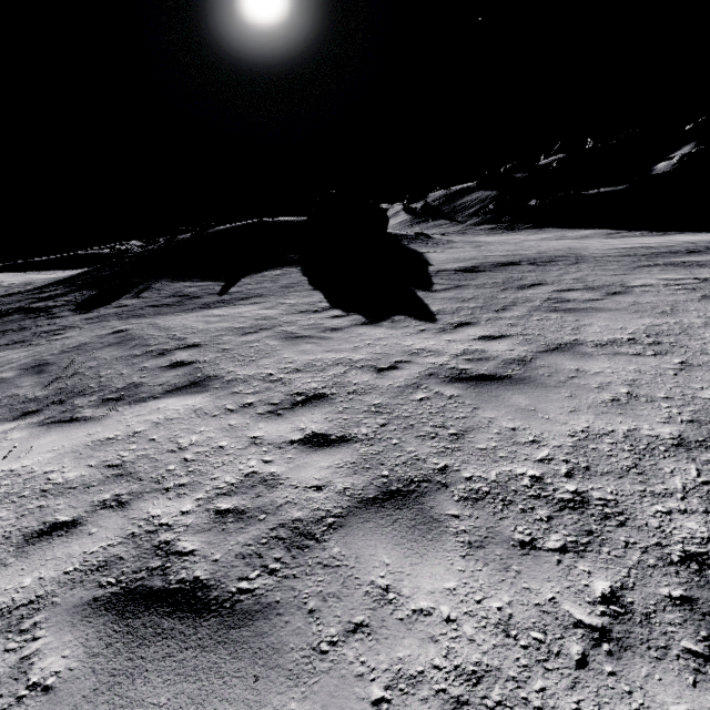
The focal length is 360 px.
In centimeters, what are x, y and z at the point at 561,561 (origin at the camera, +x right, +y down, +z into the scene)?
(135, 135, 232)

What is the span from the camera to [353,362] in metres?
6.02

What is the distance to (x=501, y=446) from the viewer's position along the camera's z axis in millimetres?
3510

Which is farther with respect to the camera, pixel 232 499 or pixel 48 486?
pixel 48 486

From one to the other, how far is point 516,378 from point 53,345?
11349 millimetres

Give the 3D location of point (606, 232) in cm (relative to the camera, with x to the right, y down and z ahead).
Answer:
(2727, -1331, 3853)

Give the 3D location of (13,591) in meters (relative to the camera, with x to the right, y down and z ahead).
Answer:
(-2.25, 1.56, 2.34)

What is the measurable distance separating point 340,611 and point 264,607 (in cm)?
46

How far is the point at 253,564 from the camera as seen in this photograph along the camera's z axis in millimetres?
2449

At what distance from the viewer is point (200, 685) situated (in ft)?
5.94

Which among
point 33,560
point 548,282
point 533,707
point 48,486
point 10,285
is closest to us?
point 533,707

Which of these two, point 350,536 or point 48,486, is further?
point 48,486

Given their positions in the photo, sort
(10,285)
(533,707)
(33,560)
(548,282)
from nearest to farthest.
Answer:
(533,707) → (33,560) → (548,282) → (10,285)

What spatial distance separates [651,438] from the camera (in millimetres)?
3359

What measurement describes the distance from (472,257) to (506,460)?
47.0 feet

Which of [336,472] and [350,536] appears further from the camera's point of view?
[336,472]

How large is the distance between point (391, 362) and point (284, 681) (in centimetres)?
442

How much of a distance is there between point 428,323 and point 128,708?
721 cm

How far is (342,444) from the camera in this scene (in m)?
3.79

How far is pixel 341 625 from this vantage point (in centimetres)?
205

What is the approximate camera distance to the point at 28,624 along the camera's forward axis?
2.14m

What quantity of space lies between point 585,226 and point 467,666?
5265 cm

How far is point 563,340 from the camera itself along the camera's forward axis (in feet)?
19.7
